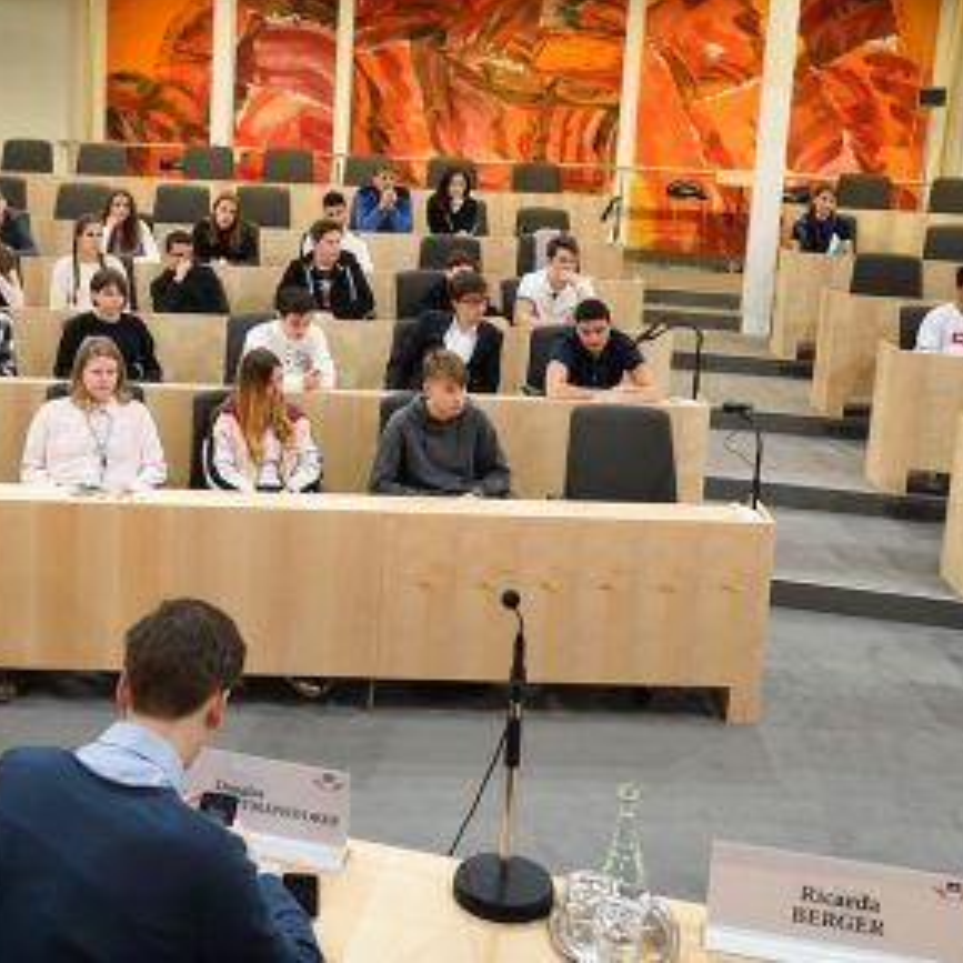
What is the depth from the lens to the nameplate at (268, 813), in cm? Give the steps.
Opposite edges: (187, 795), (349, 824)
Physical size across the view: about 28.0 cm
Apparent size = sqrt((349 - 187)^2 + (824 - 795)^2) = 165 px
Focal length: about 1580 px
Distance = focal length * physical size / apparent size = 1580 * 28.0 / 165 = 268.1 cm
